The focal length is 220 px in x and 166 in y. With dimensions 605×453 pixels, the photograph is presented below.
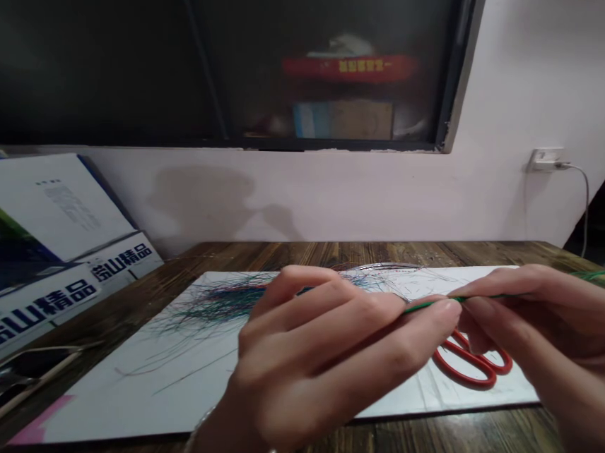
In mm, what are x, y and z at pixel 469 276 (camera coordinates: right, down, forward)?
(381, 157, 433)

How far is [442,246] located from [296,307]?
71.5 cm

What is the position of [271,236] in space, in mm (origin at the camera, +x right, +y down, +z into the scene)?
(-97, 48, 798)

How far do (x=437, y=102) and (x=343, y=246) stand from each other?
23.82 inches

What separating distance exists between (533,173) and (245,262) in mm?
912

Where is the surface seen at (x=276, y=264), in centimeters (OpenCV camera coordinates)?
(-6.7, 13.8, 64.6)

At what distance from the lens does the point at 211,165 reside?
742 mm

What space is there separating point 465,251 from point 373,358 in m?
0.714

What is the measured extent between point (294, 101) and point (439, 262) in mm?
710

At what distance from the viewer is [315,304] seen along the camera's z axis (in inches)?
3.35

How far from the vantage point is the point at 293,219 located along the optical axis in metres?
0.759

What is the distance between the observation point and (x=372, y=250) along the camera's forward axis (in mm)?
664

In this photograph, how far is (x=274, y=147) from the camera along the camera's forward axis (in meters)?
0.696

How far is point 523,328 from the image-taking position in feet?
0.226

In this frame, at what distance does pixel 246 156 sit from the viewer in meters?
0.702

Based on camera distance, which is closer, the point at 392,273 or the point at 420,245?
the point at 392,273

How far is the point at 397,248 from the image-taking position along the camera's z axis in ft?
2.163

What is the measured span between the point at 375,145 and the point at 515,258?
0.611m

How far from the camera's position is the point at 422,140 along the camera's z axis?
62.5cm

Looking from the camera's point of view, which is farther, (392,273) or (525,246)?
(525,246)

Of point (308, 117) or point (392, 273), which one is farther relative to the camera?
point (308, 117)
